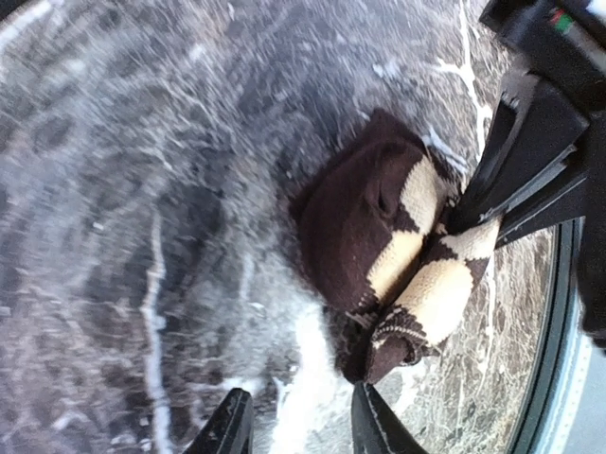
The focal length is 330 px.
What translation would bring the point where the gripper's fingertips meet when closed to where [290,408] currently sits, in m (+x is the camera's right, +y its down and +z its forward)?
(-0.004, 0.019, 0.024)

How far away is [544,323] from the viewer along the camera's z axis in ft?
0.587

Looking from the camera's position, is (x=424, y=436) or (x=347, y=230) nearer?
(x=347, y=230)

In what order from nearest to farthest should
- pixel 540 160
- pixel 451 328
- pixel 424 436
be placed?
1. pixel 540 160
2. pixel 451 328
3. pixel 424 436

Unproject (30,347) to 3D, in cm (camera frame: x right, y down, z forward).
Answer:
(-9.5, 4.3, 8.4)

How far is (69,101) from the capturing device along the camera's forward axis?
0.322ft

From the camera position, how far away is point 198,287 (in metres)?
0.109

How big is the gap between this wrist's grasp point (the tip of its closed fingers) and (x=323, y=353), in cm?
3.2

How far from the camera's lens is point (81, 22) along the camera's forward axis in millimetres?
101

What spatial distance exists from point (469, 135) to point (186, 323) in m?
0.175

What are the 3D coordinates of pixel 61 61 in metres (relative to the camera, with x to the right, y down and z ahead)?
(-0.096, -0.068, 0.097)

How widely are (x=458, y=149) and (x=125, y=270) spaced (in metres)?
0.170

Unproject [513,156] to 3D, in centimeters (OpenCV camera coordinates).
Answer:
(7.2, -2.4, 8.9)

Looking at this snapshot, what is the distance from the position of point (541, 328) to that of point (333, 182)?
0.621 ft

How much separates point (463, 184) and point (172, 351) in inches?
6.27

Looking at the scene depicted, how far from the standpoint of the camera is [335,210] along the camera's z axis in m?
0.118

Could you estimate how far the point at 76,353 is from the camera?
0.091 metres

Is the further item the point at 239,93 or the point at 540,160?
the point at 239,93

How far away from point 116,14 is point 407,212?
0.496 ft

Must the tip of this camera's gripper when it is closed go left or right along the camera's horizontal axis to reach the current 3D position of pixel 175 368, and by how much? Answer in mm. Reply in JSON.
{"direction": "left", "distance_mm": 44}

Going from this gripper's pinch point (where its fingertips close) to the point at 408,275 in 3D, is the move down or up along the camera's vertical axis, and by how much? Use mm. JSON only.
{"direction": "up", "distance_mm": 33}

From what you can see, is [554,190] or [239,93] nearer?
[554,190]

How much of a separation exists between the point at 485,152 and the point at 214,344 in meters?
0.134

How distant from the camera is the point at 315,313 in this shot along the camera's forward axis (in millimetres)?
122

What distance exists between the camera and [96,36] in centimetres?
10.3

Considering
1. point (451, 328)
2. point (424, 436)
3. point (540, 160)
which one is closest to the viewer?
point (540, 160)

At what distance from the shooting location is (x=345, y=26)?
0.145m
